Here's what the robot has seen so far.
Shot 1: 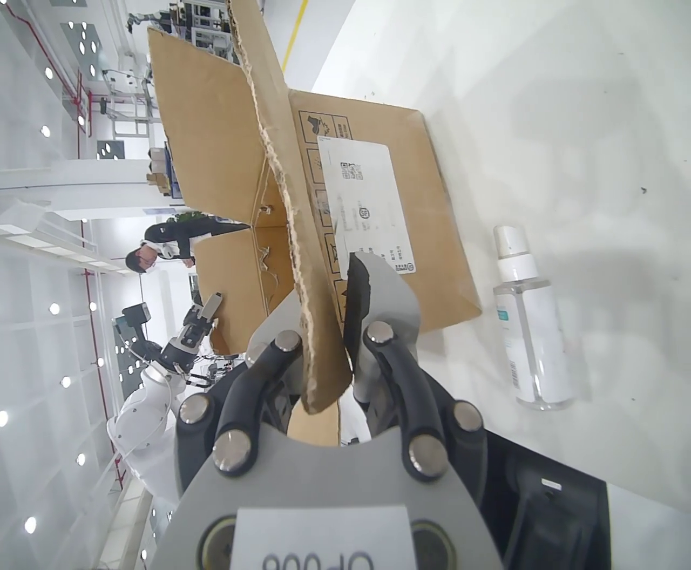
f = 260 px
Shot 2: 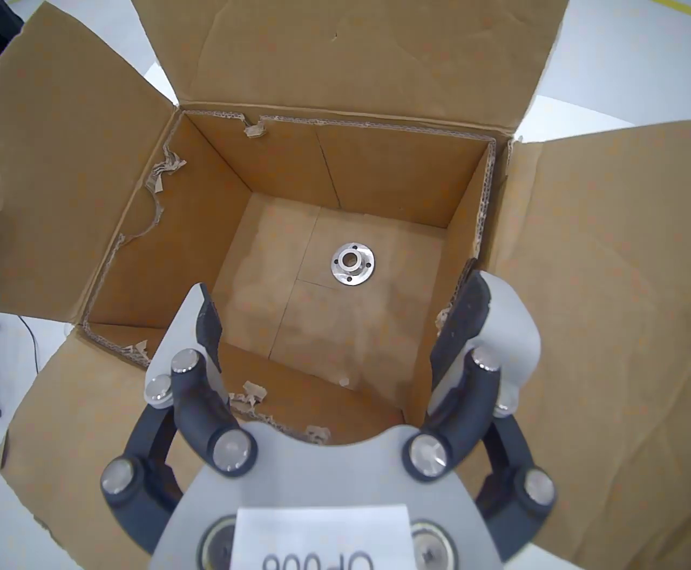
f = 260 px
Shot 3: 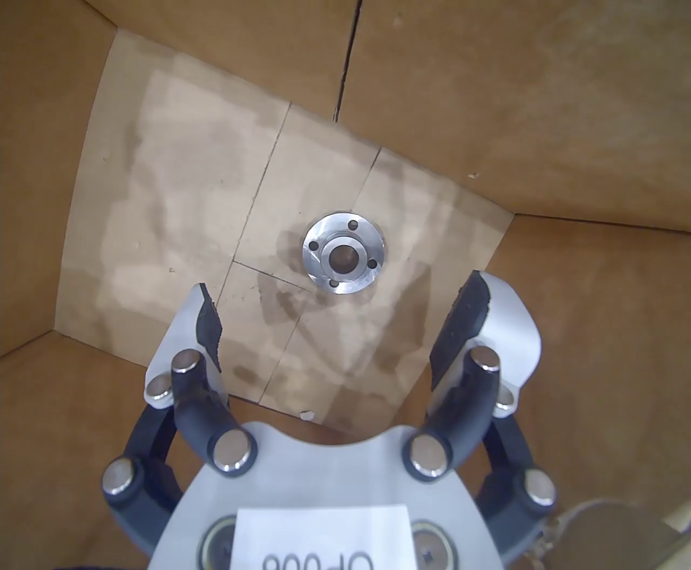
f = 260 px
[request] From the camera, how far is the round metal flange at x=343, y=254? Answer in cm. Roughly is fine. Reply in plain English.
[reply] Estimated at 17 cm.
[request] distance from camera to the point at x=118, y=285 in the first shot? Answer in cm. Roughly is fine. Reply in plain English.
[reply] The camera is 753 cm from the point at x=118, y=285 in the first shot.
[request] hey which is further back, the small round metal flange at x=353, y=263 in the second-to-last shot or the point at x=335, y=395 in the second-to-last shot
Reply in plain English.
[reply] The small round metal flange at x=353, y=263 in the second-to-last shot, by depth.
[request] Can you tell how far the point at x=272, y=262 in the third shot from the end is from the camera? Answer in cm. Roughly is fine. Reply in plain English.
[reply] 46 cm from the camera.
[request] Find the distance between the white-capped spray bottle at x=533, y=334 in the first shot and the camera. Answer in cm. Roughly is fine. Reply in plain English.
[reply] About 18 cm.
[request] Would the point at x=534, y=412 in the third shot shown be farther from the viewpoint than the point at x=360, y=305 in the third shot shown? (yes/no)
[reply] no
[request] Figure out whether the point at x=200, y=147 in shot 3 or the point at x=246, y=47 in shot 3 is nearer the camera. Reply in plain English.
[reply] Going with the point at x=246, y=47 in shot 3.
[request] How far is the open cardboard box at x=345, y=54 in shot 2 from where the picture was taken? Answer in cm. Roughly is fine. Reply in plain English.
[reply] Maybe 17 cm.
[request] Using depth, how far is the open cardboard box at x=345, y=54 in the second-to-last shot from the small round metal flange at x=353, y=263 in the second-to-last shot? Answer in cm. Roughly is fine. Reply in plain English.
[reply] Somewhere around 22 cm.
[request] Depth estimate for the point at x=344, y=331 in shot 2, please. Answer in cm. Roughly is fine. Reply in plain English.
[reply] 32 cm or so.
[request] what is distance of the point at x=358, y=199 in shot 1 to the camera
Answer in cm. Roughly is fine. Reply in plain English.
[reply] It's 21 cm away.
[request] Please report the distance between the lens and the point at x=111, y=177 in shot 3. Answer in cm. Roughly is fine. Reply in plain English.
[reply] I'd estimate 16 cm.
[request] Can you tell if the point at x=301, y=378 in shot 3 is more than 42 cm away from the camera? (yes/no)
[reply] no
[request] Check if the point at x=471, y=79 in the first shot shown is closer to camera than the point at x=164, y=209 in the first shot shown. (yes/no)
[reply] yes
